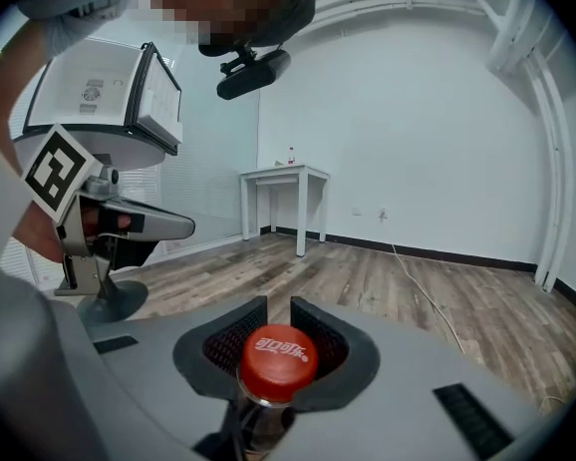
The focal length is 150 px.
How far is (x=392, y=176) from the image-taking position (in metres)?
1.19

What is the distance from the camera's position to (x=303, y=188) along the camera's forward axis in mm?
1121

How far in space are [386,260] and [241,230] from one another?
1.48m

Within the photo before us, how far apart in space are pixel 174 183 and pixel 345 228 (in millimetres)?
1653

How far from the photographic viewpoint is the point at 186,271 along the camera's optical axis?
878 mm

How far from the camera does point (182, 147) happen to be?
0.98 meters

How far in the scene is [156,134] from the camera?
0.45m

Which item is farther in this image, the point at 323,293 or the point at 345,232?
the point at 345,232

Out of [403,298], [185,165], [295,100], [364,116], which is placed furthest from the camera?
[295,100]

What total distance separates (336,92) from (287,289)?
76.79 inches

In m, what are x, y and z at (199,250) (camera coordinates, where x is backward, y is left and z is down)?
(-1.258, 0.809, 0.196)

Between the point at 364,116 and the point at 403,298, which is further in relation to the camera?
the point at 364,116

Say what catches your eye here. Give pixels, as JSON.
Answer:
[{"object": "red cap", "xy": [278, 357]}]

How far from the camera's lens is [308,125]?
4.945ft

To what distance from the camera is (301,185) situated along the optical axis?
44.13 inches

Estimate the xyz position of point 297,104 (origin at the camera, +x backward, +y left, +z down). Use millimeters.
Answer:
(-1506, -133, -1542)

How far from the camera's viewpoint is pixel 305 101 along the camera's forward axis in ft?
4.75

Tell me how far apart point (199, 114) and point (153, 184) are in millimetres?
747
